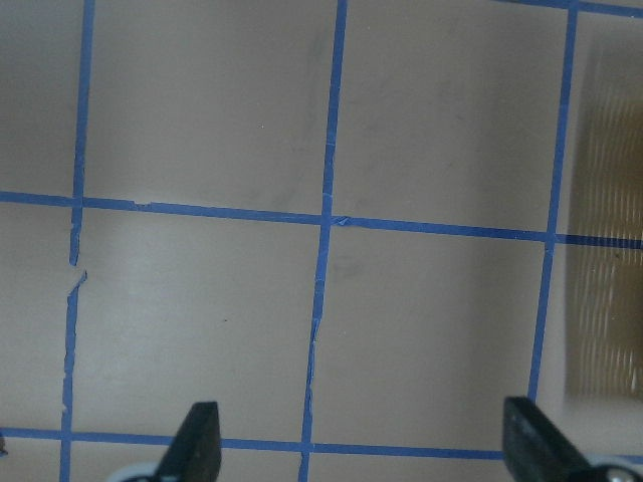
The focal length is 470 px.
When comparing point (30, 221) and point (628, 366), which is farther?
point (628, 366)

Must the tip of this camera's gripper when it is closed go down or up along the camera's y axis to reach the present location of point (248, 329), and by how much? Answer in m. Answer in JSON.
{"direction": "down", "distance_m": 0.031}

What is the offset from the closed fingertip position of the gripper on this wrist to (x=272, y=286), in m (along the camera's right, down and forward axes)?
(-0.063, -0.013, 0.311)

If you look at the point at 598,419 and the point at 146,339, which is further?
the point at 598,419

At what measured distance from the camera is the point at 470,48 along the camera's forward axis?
1.520ft

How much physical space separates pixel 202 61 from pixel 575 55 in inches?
14.66

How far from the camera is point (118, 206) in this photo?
0.455m

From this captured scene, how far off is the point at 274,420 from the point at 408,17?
0.428m

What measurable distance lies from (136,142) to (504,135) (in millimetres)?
366

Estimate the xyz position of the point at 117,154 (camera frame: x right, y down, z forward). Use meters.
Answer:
(-0.200, -0.086, 0.452)

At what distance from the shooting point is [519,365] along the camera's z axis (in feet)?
1.623

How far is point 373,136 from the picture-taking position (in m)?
0.465

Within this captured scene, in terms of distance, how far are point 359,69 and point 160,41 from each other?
0.193 metres

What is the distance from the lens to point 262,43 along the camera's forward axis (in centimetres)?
45.1

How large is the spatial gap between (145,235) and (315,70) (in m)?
0.233

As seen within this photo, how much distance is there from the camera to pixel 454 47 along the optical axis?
462 mm

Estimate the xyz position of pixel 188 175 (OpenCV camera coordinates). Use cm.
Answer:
(-13.2, -6.6, 45.7)

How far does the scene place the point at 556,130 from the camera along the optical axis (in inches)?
18.73

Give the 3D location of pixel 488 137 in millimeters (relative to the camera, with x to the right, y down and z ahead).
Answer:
(168, -107, 472)

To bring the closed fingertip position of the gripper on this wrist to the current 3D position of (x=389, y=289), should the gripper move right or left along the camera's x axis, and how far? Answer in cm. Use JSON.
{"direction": "right", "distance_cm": 5.6}

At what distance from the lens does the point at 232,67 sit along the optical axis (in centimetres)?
45.1

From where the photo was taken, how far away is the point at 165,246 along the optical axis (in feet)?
1.513

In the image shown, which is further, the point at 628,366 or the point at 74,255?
the point at 628,366

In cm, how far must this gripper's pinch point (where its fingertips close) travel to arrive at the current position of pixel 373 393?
34.4

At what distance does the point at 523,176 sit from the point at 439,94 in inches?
4.74
